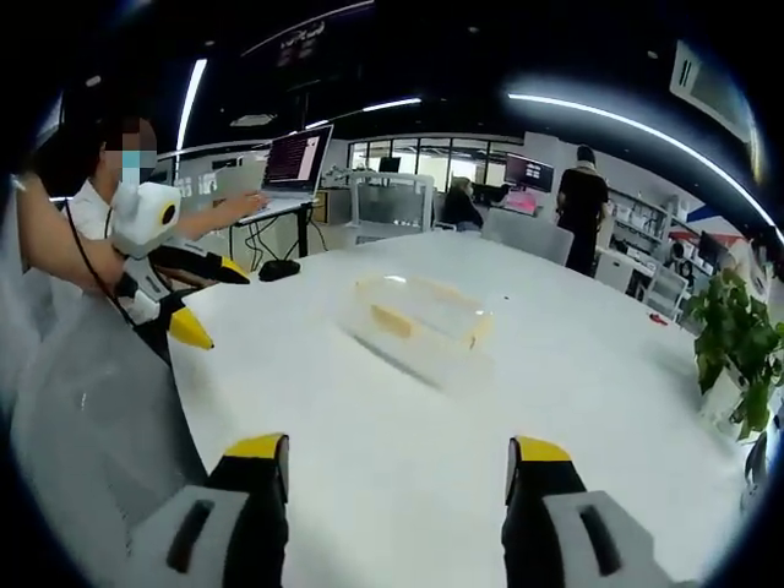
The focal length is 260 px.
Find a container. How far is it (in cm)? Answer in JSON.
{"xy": [418, 324], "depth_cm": 27.7}
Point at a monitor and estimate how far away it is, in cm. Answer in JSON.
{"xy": [523, 172], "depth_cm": 222.2}
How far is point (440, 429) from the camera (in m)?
0.24
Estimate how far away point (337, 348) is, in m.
0.34
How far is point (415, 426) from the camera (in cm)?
24.2
